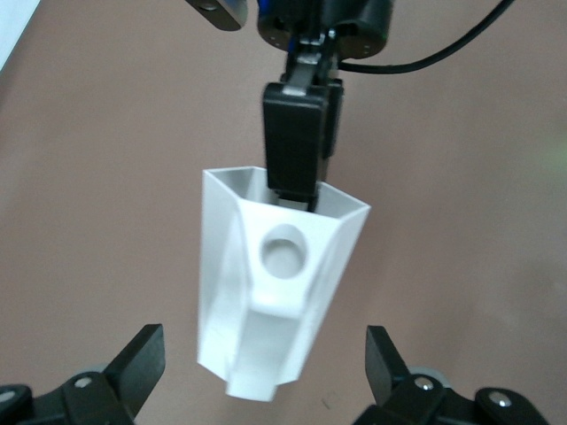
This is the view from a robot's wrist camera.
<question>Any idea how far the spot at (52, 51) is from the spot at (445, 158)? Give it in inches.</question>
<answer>26</answer>
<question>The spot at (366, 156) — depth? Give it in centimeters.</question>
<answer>56</answer>
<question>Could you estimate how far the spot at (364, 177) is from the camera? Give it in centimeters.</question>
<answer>56</answer>
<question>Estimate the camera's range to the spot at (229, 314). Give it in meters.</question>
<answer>0.24</answer>
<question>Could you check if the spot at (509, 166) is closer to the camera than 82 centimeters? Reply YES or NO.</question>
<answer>YES</answer>
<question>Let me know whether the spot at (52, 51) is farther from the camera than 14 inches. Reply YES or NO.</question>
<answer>YES</answer>
